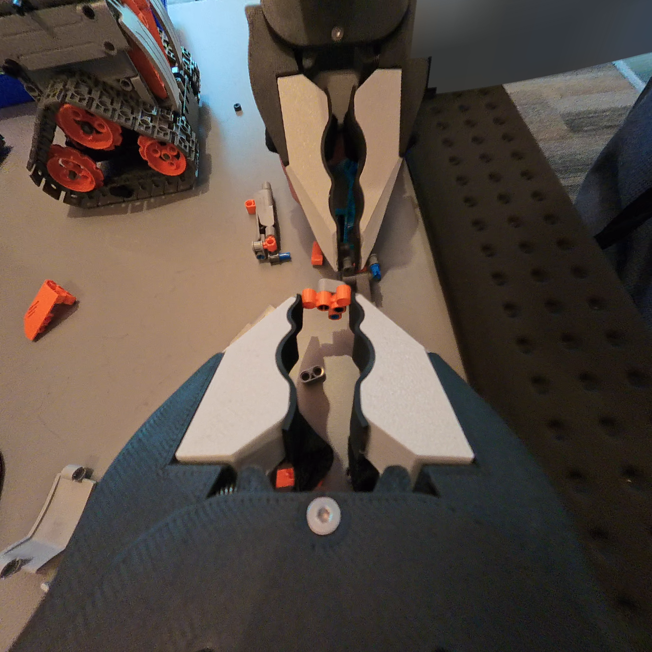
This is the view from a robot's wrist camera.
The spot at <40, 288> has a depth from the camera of 0.197 meters.
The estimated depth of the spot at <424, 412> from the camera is 0.073 meters.
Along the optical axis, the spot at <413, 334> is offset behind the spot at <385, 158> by 0.030 meters.
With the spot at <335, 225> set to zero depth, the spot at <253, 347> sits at -0.062 meters.
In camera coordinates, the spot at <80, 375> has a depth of 0.184 meters.
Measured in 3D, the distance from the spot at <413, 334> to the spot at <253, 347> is 0.117 meters.
